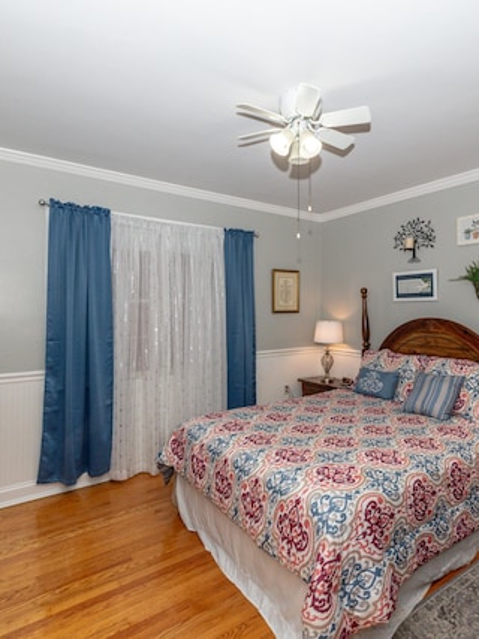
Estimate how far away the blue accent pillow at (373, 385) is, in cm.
342.2
